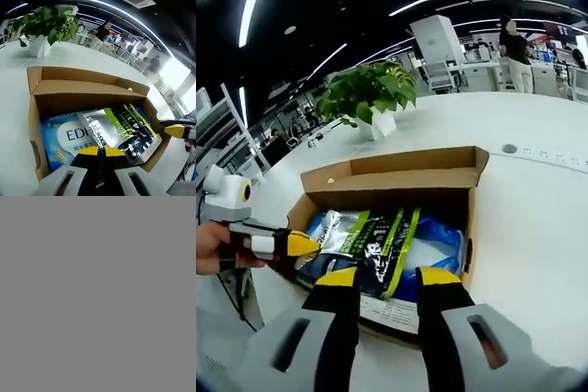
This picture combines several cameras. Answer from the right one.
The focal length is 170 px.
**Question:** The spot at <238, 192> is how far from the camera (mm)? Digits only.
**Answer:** 165

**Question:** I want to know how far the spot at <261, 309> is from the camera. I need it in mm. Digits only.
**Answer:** 226

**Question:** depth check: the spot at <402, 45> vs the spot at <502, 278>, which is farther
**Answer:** spot at <402, 45>

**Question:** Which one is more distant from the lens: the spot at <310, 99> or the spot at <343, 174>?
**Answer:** spot at <310, 99>

